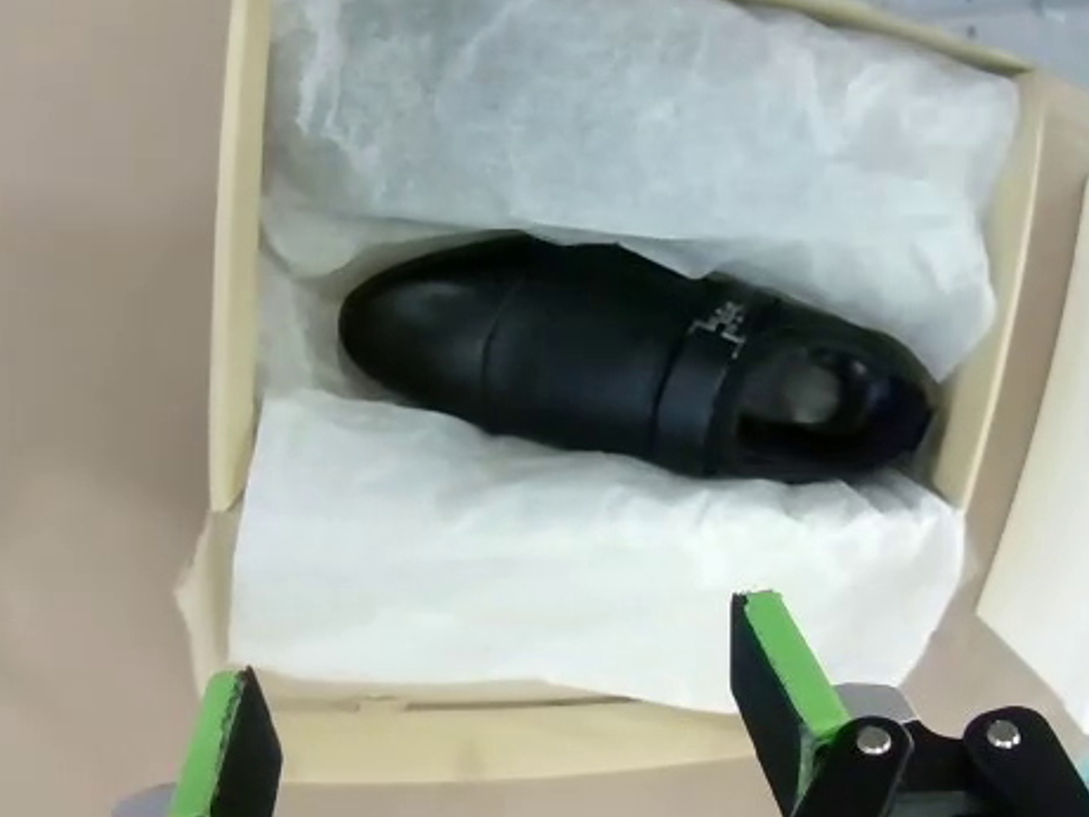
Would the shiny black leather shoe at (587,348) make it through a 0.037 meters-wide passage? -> nope
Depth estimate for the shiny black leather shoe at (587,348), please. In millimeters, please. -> 332 millimeters
